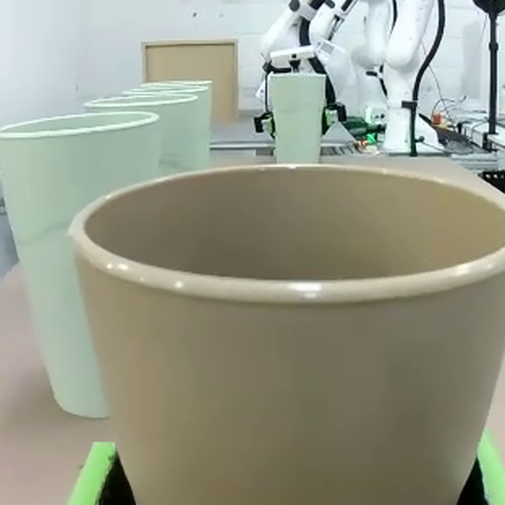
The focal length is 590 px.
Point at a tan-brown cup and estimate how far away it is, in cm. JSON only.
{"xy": [300, 324], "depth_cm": 6.3}
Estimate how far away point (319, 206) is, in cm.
12.5
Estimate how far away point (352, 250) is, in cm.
12.5
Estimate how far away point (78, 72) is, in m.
3.402
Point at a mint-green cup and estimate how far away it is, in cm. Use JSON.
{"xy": [59, 164], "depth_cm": 25.7}
